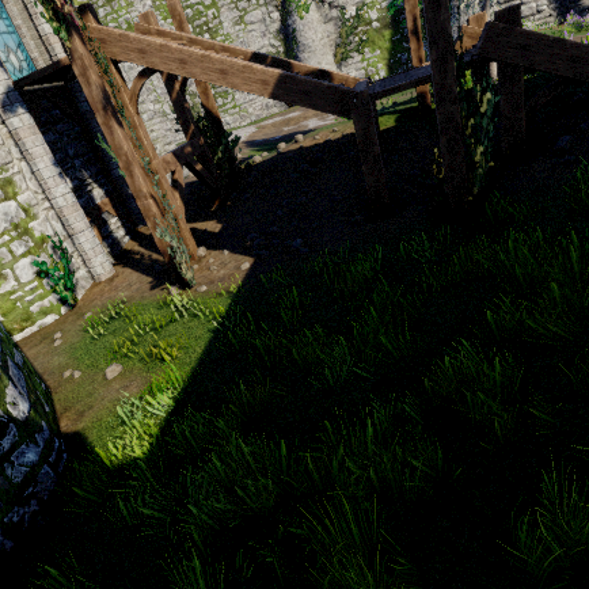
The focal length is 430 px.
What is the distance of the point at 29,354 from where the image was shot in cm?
925

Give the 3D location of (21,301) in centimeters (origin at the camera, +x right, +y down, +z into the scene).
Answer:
(-668, 22, 1021)

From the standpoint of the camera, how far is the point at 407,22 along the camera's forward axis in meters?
12.1

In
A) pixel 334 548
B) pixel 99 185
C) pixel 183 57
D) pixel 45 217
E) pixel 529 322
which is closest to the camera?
pixel 334 548

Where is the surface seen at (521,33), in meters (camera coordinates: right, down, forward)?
(3.94, -4.51, 8.27)

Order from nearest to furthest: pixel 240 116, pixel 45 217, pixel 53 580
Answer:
pixel 53 580, pixel 45 217, pixel 240 116

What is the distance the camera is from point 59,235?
35.8 ft

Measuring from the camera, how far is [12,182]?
10.3 m

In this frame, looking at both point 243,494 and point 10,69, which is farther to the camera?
point 10,69

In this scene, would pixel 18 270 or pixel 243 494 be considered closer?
pixel 243 494

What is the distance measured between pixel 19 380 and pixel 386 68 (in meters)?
33.3

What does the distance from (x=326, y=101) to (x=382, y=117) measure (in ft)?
17.0

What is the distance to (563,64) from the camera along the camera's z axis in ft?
27.5

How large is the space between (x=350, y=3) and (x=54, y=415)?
109ft

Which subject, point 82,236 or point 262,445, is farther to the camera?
point 82,236

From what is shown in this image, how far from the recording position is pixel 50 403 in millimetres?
6754

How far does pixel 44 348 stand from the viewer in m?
9.35

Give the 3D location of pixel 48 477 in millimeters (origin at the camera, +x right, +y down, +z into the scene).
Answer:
(-3066, 2278, 5045)

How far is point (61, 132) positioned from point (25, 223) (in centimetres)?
336

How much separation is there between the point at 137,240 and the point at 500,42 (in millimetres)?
10482

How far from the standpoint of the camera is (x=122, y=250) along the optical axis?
13352mm

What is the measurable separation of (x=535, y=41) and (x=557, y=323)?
242 inches

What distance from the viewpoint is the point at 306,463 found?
4.36m
